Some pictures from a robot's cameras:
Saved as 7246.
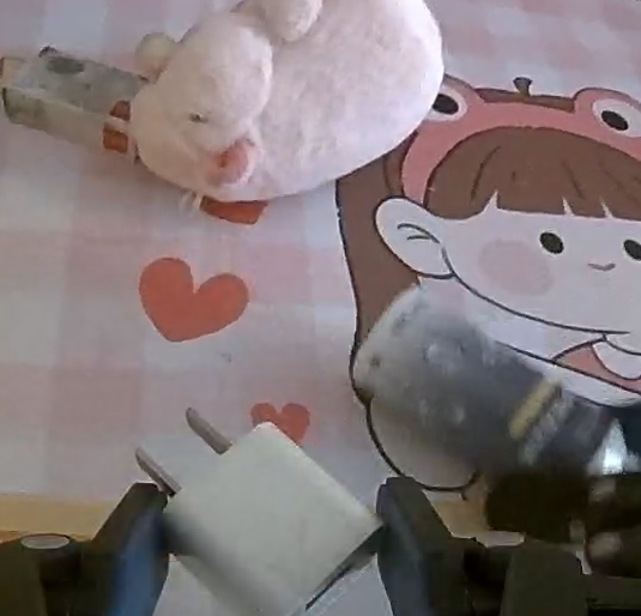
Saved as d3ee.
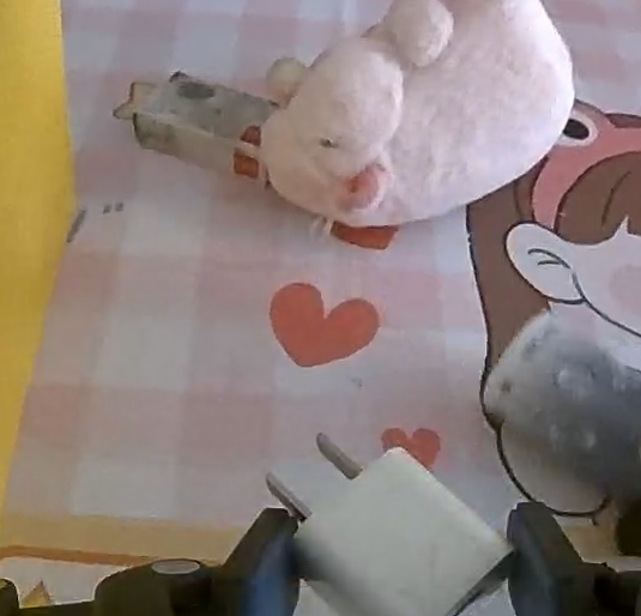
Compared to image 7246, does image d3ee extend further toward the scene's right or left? left
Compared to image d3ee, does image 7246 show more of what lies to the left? no
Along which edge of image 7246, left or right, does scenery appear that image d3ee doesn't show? right
